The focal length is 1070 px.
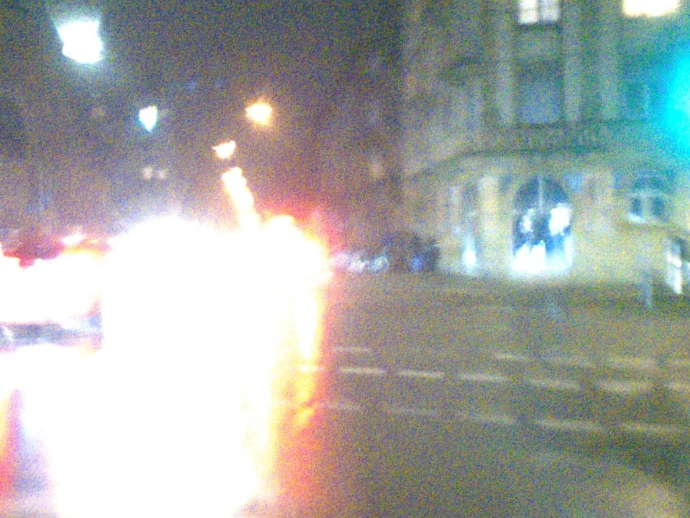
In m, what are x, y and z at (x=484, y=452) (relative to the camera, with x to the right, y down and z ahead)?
(0.91, 1.21, 7.04)

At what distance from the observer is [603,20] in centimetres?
3957

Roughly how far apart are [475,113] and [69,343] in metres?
31.1

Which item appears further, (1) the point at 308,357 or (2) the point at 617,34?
(2) the point at 617,34

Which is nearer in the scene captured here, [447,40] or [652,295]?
[652,295]

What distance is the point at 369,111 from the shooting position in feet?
249

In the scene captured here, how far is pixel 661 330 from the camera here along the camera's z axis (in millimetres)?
39415

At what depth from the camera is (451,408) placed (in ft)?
29.3

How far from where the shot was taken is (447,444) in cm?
743

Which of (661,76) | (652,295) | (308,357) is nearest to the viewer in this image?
(308,357)

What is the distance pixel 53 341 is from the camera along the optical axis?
1605 centimetres

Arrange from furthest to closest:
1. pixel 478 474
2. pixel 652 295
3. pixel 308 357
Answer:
pixel 652 295 → pixel 308 357 → pixel 478 474

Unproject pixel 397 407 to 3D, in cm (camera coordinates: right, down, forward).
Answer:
(42, 115, 877)

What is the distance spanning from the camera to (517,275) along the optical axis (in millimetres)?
39002

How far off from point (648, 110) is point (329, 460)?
114 ft

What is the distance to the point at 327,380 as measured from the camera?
402 inches

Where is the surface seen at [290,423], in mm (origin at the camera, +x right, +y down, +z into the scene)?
(-401, 1150, 7828)

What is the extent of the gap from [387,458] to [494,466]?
75cm

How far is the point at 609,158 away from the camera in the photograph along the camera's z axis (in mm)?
39608

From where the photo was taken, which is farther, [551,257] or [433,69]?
[433,69]

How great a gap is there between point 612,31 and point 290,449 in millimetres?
35205

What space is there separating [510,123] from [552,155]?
1.96 m

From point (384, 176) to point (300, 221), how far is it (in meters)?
32.3
